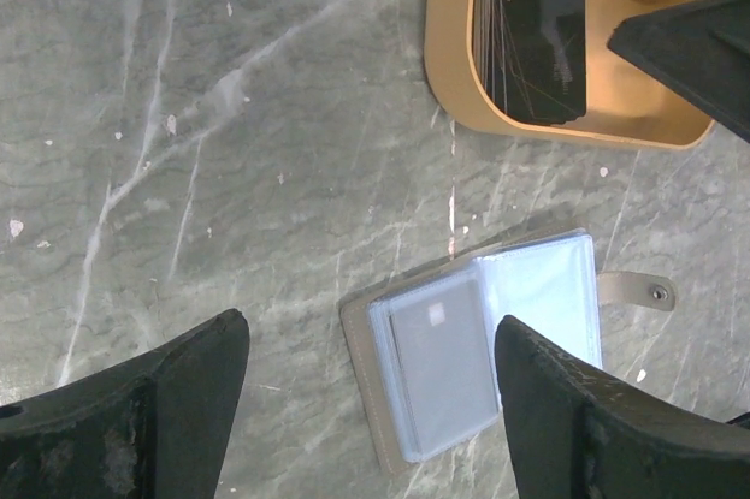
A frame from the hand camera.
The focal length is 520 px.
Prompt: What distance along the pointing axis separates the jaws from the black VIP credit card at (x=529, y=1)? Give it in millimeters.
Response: ~167 millimeters

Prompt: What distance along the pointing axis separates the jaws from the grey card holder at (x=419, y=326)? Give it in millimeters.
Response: ~59 millimeters

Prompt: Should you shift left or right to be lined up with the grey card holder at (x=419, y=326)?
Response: right

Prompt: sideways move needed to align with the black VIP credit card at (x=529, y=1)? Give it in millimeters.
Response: 69 millimeters right

